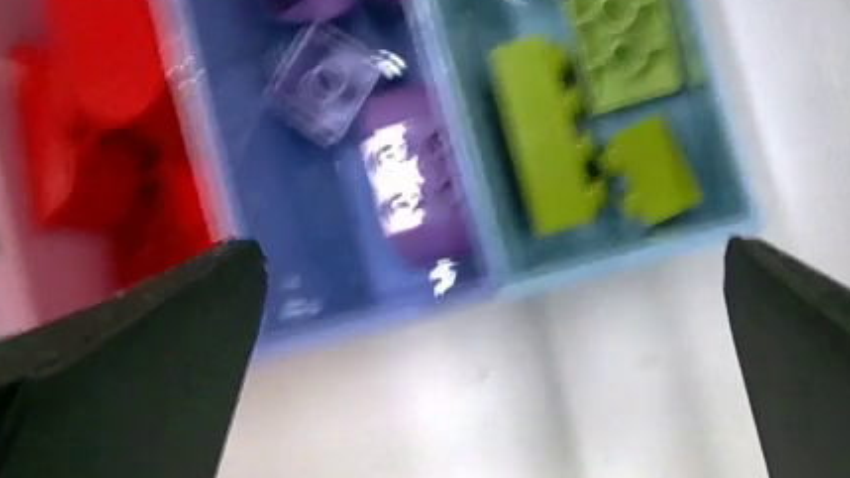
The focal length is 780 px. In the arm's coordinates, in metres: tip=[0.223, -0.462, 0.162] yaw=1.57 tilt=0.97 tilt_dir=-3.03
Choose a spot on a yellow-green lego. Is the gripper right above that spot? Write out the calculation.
Yellow-green lego: at (563, 199)
Going straight down, the gripper lands at: (554, 245)
Gap right in the image ≈ 0.004 m
Gap up in the image ≈ 0.015 m
Image right, in the arm's axes = (cos(yaw), sin(yaw)) = (cos(1.57), sin(1.57)) = (0.001, 1.000)
Image up, in the arm's axes = (-sin(yaw), cos(yaw)) = (-1.000, 0.001)
Move = gap right * image right + gap up * image up = 0.004 * (0.001, 1.000) + 0.015 * (-1.000, 0.001) = (-0.015, 0.004) m
Goal = tip + move = (0.223, -0.462) + (-0.015, 0.004) = (0.208, -0.458) m
Length of the move = sqrt((-0.015)^2 + 0.004^2) = 0.016 m
Lined up (within 0.02 m)? 0.016 < 0.02, so yes
